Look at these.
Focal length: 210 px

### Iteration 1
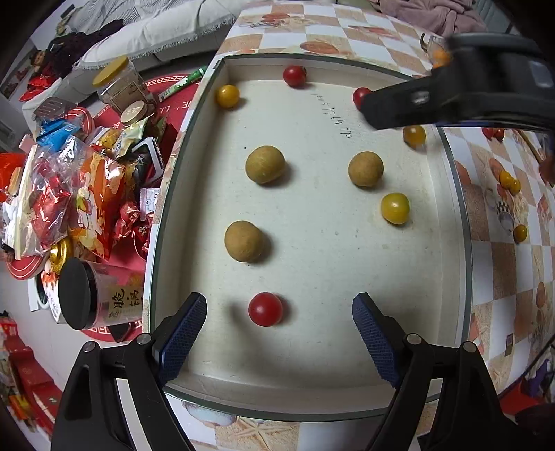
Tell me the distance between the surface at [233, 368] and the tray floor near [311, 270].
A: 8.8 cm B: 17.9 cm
A
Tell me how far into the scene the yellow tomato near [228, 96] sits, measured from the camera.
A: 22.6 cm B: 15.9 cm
B
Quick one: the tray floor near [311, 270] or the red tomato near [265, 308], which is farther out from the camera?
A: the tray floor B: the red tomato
A
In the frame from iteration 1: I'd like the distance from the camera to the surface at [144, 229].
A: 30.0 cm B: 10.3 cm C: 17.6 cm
A
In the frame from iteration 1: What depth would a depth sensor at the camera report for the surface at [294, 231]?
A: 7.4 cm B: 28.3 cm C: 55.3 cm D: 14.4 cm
D

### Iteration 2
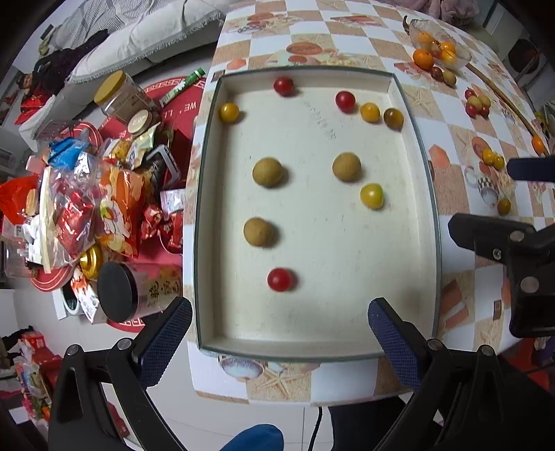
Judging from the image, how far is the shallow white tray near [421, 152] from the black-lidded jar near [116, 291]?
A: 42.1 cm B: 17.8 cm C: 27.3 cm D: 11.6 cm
A
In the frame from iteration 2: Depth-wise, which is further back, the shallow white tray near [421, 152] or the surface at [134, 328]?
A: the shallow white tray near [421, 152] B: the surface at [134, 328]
B
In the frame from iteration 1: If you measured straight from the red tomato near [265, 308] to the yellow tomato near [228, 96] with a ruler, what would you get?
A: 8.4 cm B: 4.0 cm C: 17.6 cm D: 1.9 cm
C
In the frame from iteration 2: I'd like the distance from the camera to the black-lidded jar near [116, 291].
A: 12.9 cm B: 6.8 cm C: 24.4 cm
C
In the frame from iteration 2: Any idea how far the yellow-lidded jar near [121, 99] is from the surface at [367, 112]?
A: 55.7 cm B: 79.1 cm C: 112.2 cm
A
